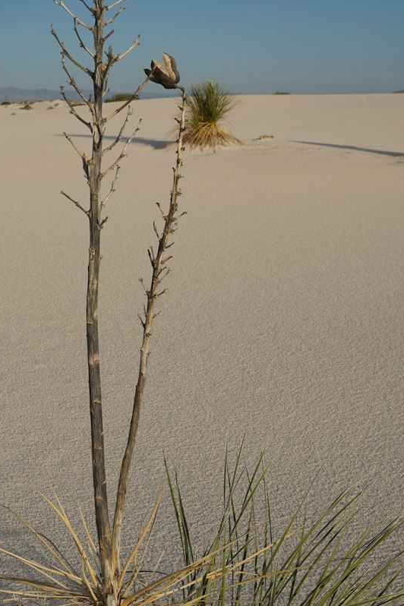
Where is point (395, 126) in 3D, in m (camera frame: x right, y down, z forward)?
(5.17, -4.75, 22.26)

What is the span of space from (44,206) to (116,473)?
7.69 metres

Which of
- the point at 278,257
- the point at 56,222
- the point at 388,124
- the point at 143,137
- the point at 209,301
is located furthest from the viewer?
the point at 388,124

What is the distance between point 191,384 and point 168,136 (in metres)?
12.7

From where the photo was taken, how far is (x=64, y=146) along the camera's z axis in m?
16.5

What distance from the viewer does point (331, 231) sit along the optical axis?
9244mm

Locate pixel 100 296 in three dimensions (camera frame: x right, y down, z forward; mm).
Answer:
(-849, -56, 6797)

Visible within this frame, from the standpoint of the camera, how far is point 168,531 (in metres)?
3.39

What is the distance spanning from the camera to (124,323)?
6060mm

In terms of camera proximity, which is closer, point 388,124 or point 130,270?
point 130,270

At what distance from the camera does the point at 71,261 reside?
7964mm

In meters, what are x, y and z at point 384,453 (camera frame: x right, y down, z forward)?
(0.87, 0.72, 4.02)

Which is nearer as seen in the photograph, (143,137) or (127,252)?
(127,252)

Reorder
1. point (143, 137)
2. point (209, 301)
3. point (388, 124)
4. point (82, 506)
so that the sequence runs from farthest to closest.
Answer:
point (388, 124) → point (143, 137) → point (209, 301) → point (82, 506)

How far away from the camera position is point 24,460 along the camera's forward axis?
3916mm

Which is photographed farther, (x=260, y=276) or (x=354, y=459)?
(x=260, y=276)

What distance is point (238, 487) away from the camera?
3640 millimetres

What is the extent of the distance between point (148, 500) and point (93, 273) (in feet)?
7.72

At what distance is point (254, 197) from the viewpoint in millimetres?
11356

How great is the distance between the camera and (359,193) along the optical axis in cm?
1164

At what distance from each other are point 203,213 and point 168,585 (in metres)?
8.88

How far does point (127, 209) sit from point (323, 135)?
10917 mm

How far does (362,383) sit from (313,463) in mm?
1105
